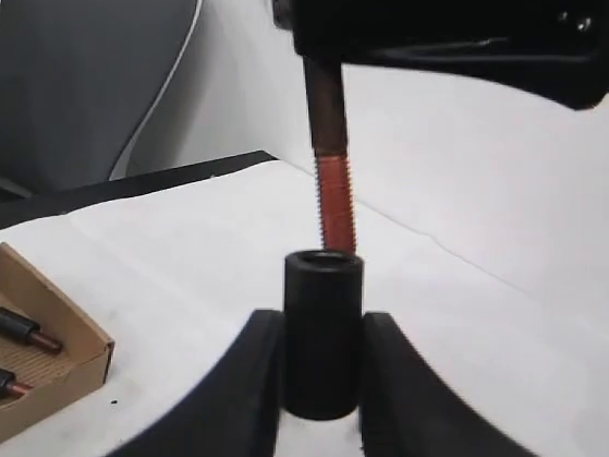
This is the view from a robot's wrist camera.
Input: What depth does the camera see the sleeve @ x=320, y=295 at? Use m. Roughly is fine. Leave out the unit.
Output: 0.11
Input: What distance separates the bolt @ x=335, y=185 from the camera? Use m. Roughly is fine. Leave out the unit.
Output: 0.13
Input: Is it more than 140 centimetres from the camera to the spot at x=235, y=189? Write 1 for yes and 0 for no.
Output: 0
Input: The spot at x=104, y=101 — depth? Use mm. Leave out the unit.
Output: 893
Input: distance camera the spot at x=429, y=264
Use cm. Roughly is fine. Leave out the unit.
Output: 71
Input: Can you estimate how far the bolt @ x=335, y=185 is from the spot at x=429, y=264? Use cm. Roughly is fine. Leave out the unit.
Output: 60
